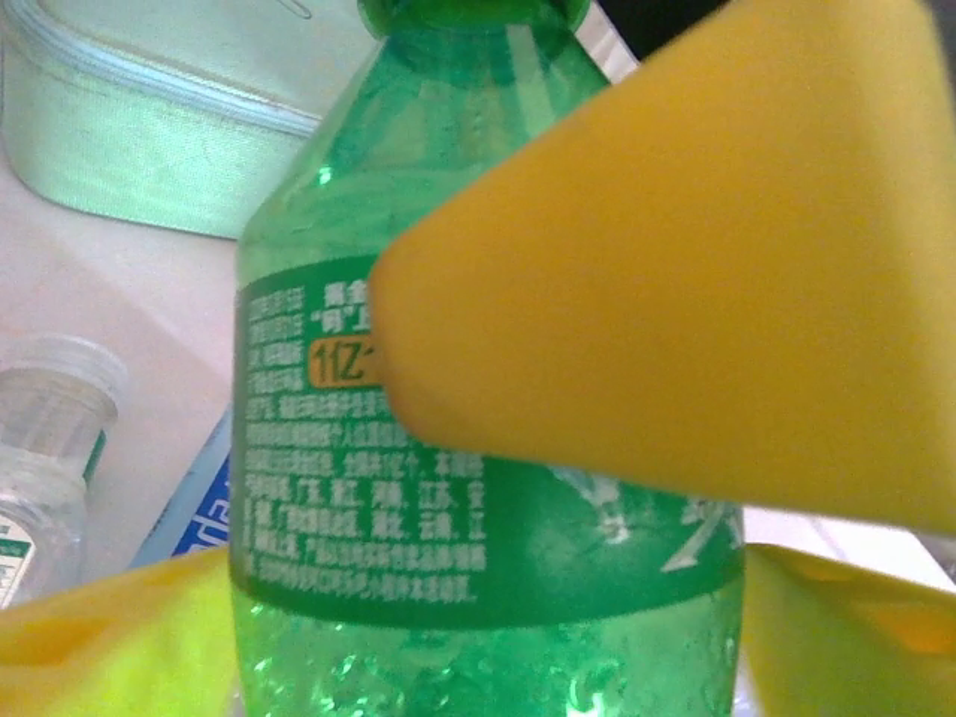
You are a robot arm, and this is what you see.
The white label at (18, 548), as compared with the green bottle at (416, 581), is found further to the left in the image.
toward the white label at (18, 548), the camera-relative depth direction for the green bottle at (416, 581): farther
